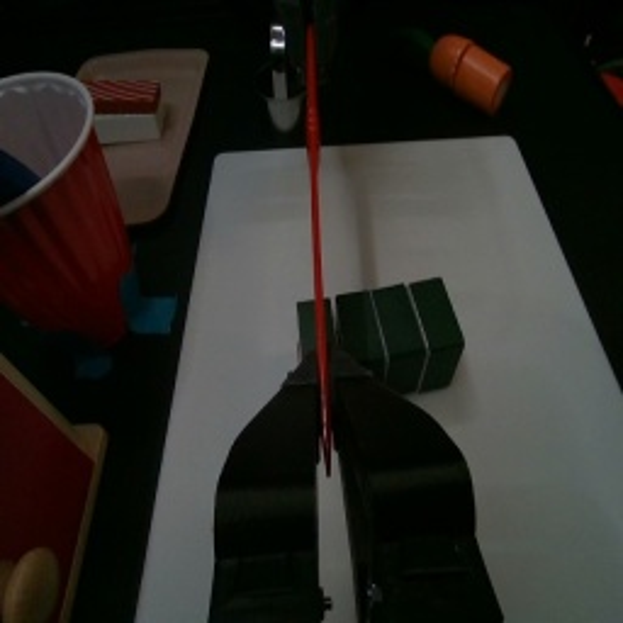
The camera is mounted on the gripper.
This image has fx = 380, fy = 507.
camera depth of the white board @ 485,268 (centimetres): 27.6
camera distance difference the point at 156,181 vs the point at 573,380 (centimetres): 10.1
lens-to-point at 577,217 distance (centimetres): 29.3
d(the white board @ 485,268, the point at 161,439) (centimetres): 23.8
